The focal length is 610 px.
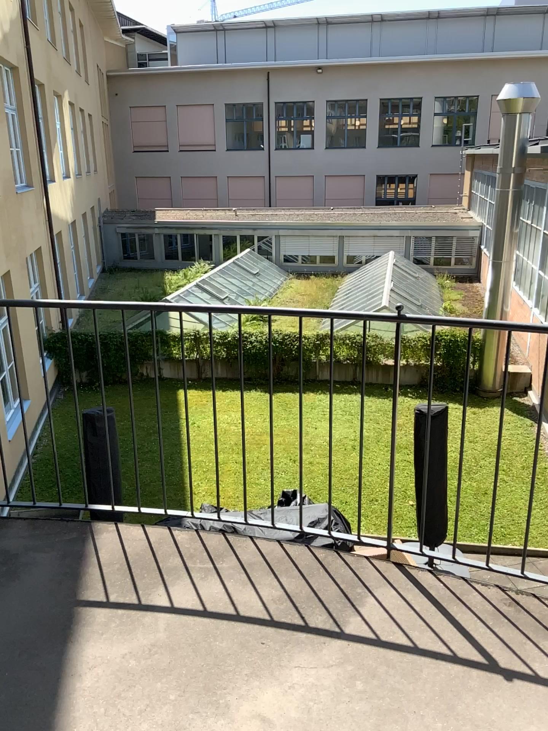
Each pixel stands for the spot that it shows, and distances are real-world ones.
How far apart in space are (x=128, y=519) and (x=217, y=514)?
40cm

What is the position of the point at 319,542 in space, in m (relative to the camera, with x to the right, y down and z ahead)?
(0.20, 0.77, 2.54)

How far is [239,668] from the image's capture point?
196 centimetres

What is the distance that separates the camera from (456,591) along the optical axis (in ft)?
7.43

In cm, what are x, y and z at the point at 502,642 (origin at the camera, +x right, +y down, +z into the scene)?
(76, 95, 202)

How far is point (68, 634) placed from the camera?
6.91 feet

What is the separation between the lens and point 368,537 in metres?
2.56

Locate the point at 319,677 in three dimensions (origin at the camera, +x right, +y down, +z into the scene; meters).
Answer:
(0.15, 1.01, 1.92)

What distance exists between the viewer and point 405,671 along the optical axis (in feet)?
6.36

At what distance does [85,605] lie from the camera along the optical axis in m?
2.23

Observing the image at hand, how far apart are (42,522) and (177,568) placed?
739mm

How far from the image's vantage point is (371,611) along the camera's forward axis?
2.18m

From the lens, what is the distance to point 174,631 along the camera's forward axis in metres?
2.12

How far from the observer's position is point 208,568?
2428 mm
